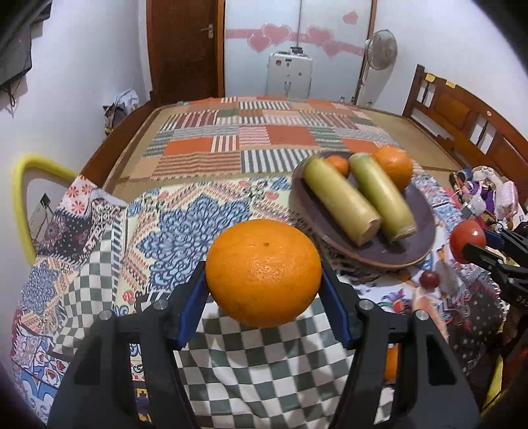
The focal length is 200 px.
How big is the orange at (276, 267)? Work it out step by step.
Actual size ~ 5.7 cm
Edge pixels: (209, 290), (318, 254)
Size in the image = sqrt((318 - 209)**2 + (290 - 254)**2) = 115 px
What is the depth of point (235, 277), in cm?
8.5
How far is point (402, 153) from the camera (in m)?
0.21
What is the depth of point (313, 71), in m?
1.64
